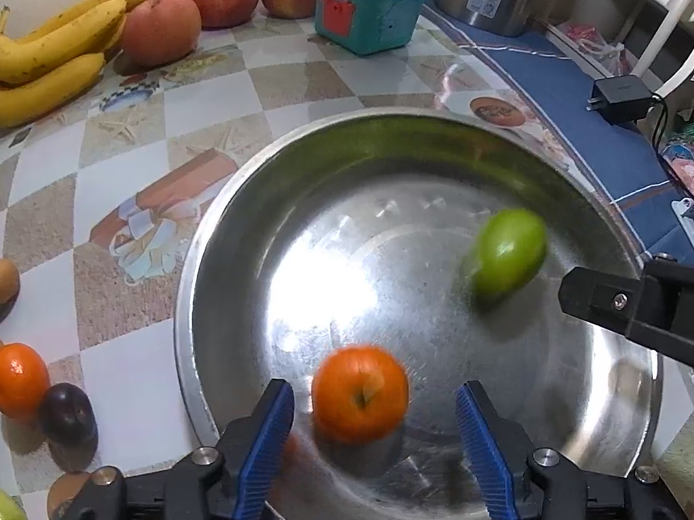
Suppose a haze effect is added that grows stronger toward the top of the picture; which of the green fruit at pixel (510, 252) or the orange at pixel (360, 385) looks hazier?
the green fruit
Poking the green fruit at pixel (510, 252) so it drifts toward the orange at pixel (360, 385): right or left side, as the camera sees it?
right
If the gripper ignored the item closer to the image's bottom edge, which of the orange at pixel (360, 385) or the green fruit at pixel (510, 252) would it pick?
the green fruit
Which horizontal direction in the camera image points from the green fruit at pixel (510, 252) toward the orange at pixel (360, 385): right or left?
left
